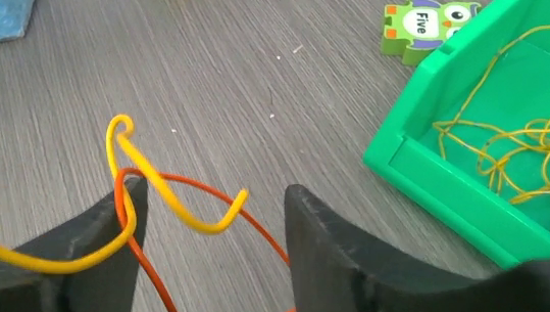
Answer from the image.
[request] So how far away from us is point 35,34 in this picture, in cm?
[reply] about 37.8 centimeters
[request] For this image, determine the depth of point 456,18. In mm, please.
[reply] about 339 millimeters
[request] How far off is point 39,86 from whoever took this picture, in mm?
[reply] about 347 millimeters
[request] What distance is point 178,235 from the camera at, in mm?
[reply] about 281 millimeters
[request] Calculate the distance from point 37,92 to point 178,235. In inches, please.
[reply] about 7.1 inches
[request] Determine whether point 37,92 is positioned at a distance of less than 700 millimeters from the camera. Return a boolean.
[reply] true
